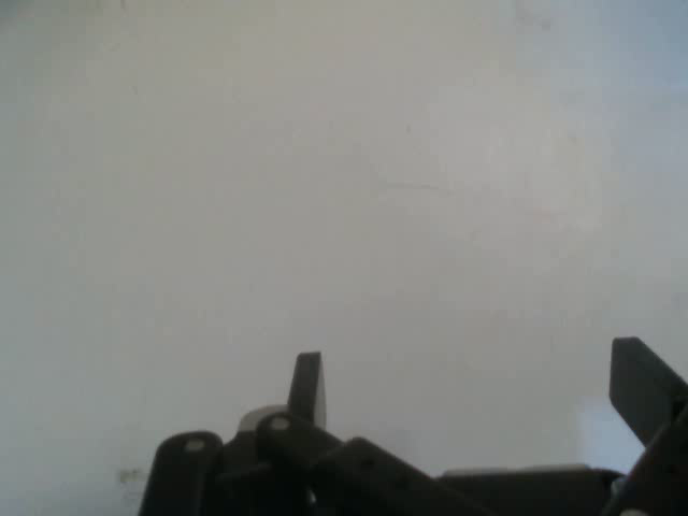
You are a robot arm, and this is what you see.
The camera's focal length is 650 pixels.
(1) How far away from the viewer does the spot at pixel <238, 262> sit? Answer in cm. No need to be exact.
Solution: 38
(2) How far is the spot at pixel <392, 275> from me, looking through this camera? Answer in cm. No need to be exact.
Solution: 38
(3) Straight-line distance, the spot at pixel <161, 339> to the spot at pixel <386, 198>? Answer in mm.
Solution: 153
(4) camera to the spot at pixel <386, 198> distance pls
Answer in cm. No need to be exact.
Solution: 39
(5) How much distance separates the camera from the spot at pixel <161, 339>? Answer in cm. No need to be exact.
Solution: 37
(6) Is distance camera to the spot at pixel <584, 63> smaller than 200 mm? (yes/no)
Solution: no
